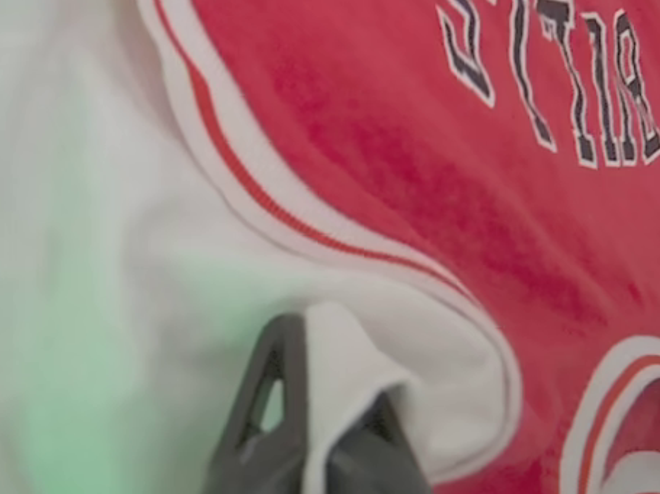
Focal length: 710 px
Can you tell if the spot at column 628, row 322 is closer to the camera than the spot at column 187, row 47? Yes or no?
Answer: No
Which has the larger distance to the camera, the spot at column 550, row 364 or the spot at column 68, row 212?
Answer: The spot at column 550, row 364
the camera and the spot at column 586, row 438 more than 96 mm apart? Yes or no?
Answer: Yes
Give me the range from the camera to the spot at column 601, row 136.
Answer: 254 mm
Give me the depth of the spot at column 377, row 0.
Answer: 175 mm
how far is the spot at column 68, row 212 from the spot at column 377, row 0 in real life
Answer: 99 mm
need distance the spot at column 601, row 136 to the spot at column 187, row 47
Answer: 173 mm
